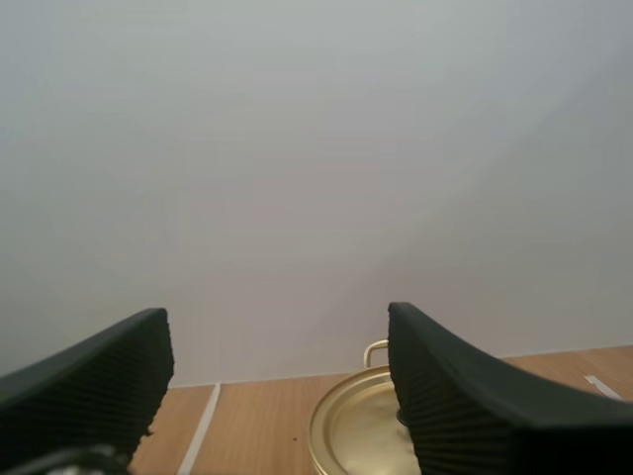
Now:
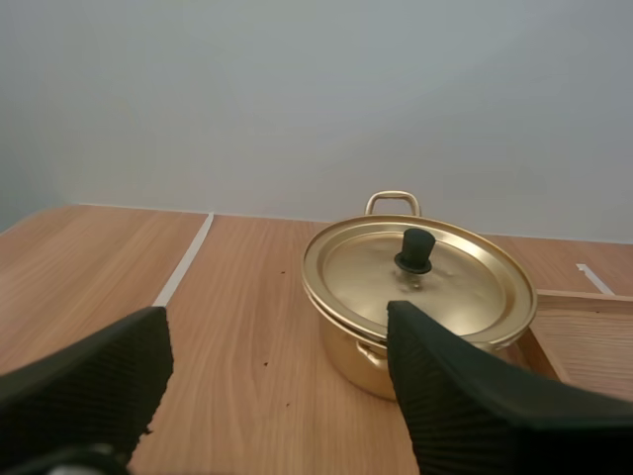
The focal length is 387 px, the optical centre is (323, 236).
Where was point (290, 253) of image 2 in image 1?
[299, 416]
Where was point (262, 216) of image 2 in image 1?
[268, 378]
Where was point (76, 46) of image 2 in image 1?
[92, 254]
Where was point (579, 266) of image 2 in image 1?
[588, 379]
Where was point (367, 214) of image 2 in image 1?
[365, 367]
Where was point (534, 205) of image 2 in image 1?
[525, 323]
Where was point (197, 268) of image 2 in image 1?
[208, 450]
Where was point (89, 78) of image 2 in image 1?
[102, 278]
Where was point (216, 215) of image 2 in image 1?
[222, 384]
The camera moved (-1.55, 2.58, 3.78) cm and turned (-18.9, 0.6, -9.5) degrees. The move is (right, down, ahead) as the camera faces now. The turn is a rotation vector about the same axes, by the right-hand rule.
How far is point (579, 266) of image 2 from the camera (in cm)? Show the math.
Same point in image 1: (588, 379)
Lens distortion: small
With the camera's turn undone = (588, 379) rotated by (18.9, -0.6, 9.5) degrees = (547, 283)
Shift in x = 547 - 579 = -32 px
Pixels from centre = 547 - 323 = 224 px
Depth = (focal length × move right - pixels from centre × move ahead) / shift = (387 × (-1.55) - 224 × 3.78) / (-32) = (-599.85 - 846.72) / (-32) = -1446.57 / (-32) = 45.2 cm
